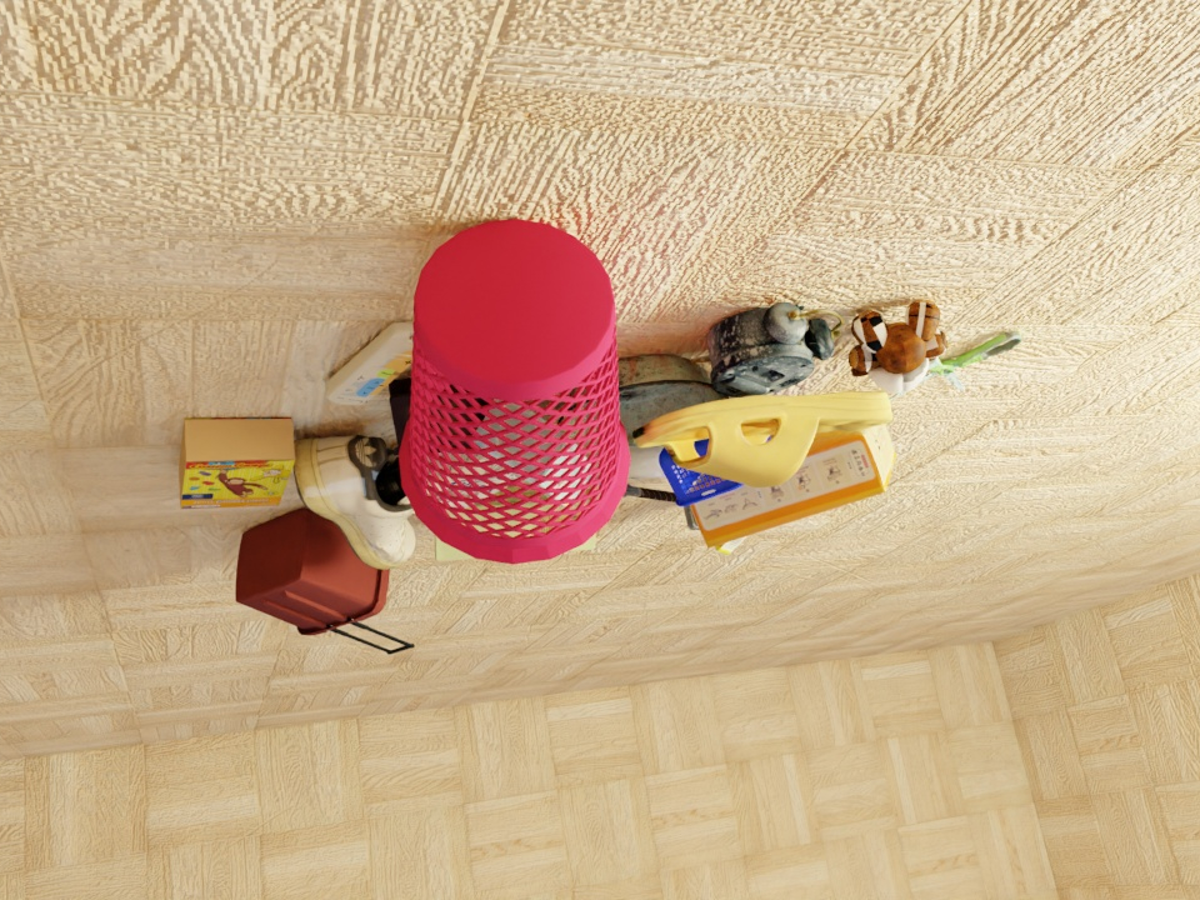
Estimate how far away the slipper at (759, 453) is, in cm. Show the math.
Edge pixels: (640, 435), (888, 424)
Actual span across the view ≈ 22.1 cm
Span in the image = √((888 - 640)² + (435 - 424)²) = 248 px
Focal length ≈ 1150 px
Depth = focal length × actual span / span in the image = 1150 × 22.1 / 248 = 102.5 cm
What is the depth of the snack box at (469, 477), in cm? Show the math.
Edge pixels: (431, 468), (519, 477)
Actual span across the view ≈ 9.2 cm
Span in the image = √((519 - 431)² + (477 - 468)²) = 88 px
Depth = focal length × actual span / span in the image = 1150 × 9.2 / 88 = 120.2 cm
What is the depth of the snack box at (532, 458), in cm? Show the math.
Edge pixels: (473, 441), (589, 441)
Actual span across the view ≈ 10.6 cm
Span in the image = 589 - 473 = 116 px
Depth = focal length × actual span / span in the image = 1150 × 10.6 / 116 = 105.1 cm
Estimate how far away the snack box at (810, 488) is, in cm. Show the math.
Edge pixels: (691, 518), (893, 447)
Actual span across the view ≈ 22.5 cm
Span in the image = √((893 - 691)² + (518 - 447)²) = 214 px
Depth = focal length × actual span / span in the image = 1150 × 22.5 / 214 = 120.9 cm
